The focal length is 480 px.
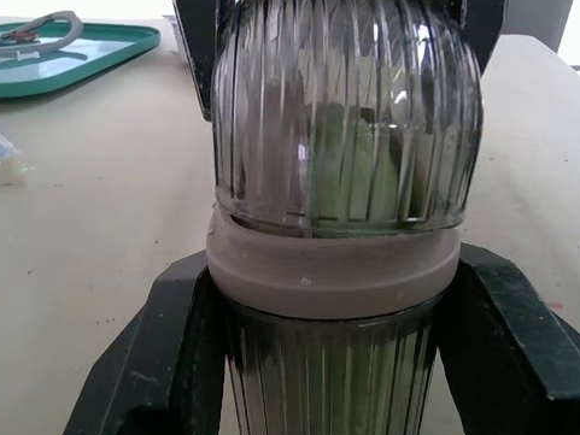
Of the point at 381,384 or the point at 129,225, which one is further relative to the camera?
the point at 129,225

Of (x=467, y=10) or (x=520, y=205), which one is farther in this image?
(x=520, y=205)

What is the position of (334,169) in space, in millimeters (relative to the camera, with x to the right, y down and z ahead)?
(6, -6, 62)

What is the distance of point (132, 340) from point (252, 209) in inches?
0.96

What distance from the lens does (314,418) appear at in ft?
0.259

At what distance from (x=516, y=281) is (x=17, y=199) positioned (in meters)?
0.252

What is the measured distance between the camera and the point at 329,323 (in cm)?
6.7

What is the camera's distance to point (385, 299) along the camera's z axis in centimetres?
6.7

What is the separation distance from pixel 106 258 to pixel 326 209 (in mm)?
164

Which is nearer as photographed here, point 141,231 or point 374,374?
point 374,374

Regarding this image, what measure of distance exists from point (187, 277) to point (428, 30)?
0.170 feet

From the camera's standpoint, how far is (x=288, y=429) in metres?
0.083

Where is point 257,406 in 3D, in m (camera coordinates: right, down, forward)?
(-0.006, 0.034, 0.085)

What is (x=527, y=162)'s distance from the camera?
11.01 inches

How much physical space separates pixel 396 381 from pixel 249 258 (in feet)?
0.106

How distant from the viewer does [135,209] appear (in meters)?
0.236

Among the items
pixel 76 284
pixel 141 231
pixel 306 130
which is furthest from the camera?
pixel 141 231

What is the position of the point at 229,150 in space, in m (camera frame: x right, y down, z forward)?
(-0.009, -0.010, 0.068)

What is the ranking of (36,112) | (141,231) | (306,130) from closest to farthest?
(306,130) < (141,231) < (36,112)

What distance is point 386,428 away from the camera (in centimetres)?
8.3

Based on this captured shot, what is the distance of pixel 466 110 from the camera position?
0.218 feet

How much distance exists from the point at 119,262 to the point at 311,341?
0.151 m

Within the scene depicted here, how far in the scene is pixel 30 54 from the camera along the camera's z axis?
42.9cm
